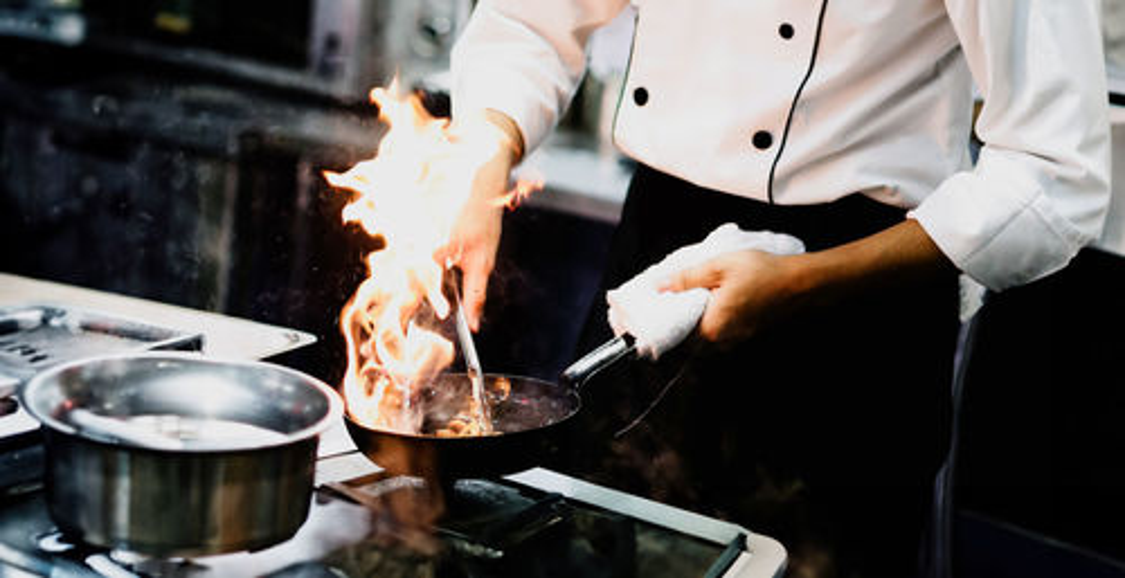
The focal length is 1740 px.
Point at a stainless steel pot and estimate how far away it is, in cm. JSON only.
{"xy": [178, 450], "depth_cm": 134.9}
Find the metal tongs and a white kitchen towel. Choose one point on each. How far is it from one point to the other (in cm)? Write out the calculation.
Metal tongs: at (473, 363), depth ≈ 177.8 cm
White kitchen towel: at (685, 304), depth ≈ 182.1 cm
Difference in the image plane ≈ 22.7 cm
Depth difference = 182.1 - 177.8 = 4.3 cm
Straight-line distance = sqrt(difference in the image plane^2 + depth difference^2) = sqrt(22.7^2 + 4.3^2) = 23.1 cm
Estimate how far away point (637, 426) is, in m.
2.139
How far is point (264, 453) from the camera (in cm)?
138.4
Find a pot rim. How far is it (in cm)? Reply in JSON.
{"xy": [190, 358], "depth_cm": 154.8}
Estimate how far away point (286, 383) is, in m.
1.530
